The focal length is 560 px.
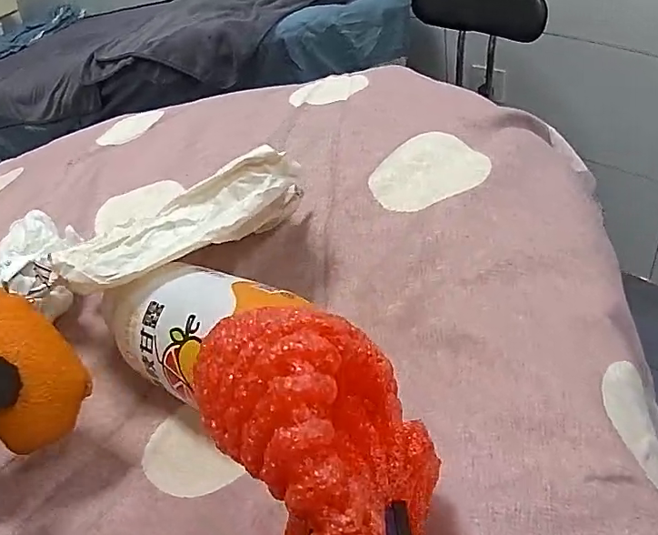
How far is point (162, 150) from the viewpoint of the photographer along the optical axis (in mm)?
447

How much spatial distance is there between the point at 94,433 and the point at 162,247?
0.096m

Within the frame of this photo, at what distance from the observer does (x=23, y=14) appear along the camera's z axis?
244.7 centimetres

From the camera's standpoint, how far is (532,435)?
0.566ft

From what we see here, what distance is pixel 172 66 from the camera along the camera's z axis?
0.872m

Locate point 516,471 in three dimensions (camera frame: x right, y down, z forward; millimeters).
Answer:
(59, 63, 160)

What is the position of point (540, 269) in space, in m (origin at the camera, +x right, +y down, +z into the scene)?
(0.097, -0.001, 0.247)

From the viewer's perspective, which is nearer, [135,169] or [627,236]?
[135,169]

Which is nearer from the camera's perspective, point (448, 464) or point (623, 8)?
point (448, 464)

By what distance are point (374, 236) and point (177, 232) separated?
0.101 metres

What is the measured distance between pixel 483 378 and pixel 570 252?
99mm

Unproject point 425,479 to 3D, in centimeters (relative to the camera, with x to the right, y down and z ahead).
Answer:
(2.4, 5.3, 13.2)

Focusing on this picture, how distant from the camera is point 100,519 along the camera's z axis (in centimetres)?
19.2

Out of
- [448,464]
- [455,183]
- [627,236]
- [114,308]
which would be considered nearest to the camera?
[448,464]

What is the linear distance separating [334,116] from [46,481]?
0.311m

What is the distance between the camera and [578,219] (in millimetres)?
289

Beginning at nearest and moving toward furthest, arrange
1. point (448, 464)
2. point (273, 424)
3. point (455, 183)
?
point (273, 424) → point (448, 464) → point (455, 183)

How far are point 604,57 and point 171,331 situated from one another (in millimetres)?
1195

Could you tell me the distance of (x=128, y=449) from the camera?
238mm

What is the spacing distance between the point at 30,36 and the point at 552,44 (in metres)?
1.927

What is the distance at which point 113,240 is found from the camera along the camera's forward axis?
0.876 ft

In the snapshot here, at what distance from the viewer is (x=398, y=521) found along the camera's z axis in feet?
0.326

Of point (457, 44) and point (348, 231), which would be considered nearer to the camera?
point (348, 231)
